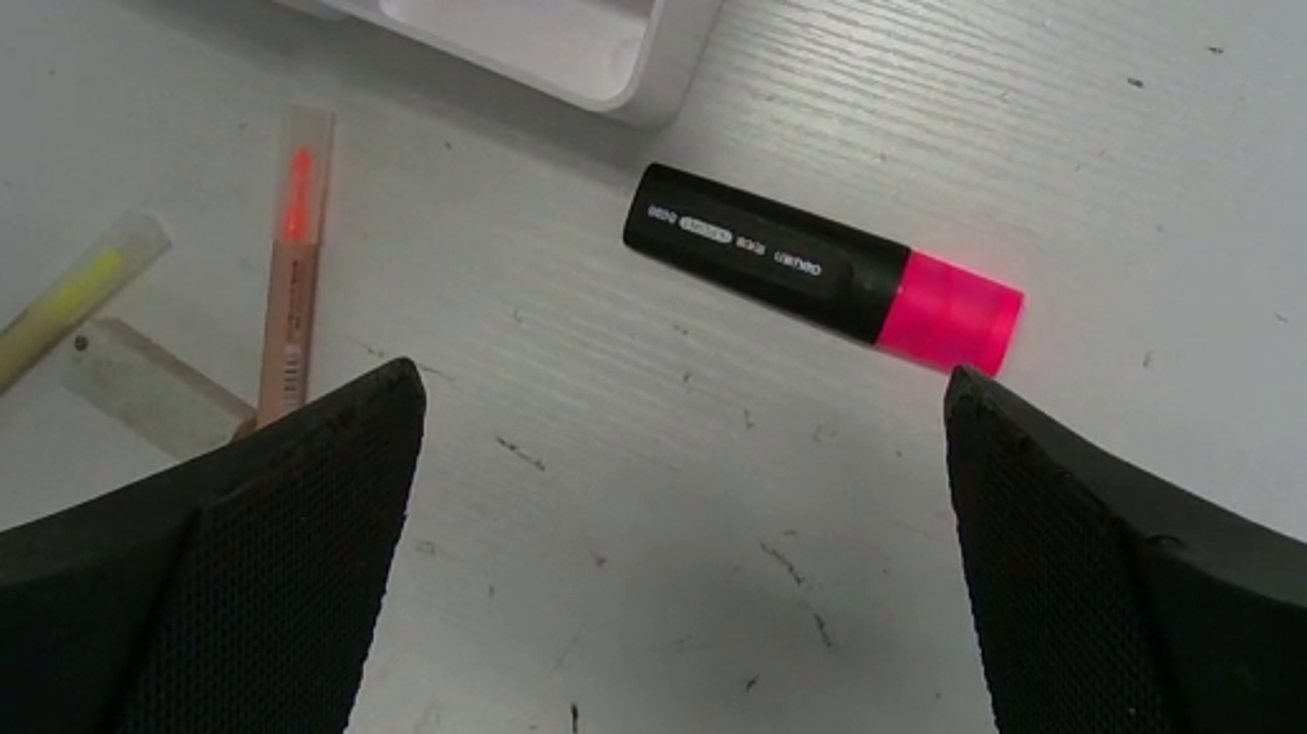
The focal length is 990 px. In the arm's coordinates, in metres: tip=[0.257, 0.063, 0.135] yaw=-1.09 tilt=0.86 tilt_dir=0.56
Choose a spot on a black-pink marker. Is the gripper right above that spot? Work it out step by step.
Black-pink marker: pixel (823, 268)
Where the gripper would land: (739, 320)
Gap right in the picture ≈ 0.023 m
Gap up in the picture ≈ 0.015 m
Picture right, in the arm's axes = (cos(yaw), sin(yaw)) = (cos(-1.09), sin(-1.09)) = (0.462, -0.887)
Picture up, in the arm's axes = (-sin(yaw), cos(yaw)) = (0.887, 0.462)
Move = gap right · picture right + gap up · picture up = 0.023 · (0.462, -0.887) + 0.015 · (0.887, 0.462) = (0.024, -0.013) m
New position = tip + move = (0.257, 0.063) + (0.024, -0.013) = (0.281, 0.050) m
Length of the move = √(0.024² + (-0.013)²) = 0.027 m
Lined up (within 0.02 m)? 0.027 ≥ 0.02, so no
